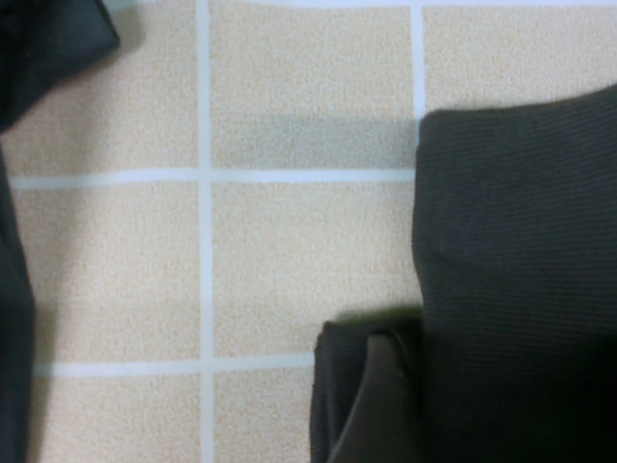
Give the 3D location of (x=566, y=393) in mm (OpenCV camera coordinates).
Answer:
(51, 32, 116)

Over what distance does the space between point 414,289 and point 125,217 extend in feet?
0.20

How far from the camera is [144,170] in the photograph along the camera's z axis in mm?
119

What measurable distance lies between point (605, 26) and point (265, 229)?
0.09m

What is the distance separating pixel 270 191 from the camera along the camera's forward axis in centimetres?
12.0

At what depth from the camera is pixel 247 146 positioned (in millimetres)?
120

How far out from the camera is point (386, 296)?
0.12 meters

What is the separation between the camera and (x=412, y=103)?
0.12 metres

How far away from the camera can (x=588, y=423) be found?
0.12 metres

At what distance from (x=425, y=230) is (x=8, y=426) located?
90 mm

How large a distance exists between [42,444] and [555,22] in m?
0.14

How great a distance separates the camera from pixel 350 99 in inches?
4.83

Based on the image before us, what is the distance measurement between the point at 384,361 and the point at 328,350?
1.4cm

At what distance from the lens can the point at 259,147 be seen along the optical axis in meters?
0.12

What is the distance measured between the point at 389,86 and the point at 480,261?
4.1cm

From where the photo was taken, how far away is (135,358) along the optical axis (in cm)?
11.5

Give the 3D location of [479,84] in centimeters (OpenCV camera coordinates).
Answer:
(3.6, -3.1, 12.5)

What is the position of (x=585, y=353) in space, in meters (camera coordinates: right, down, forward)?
(0.054, 0.024, 0.115)
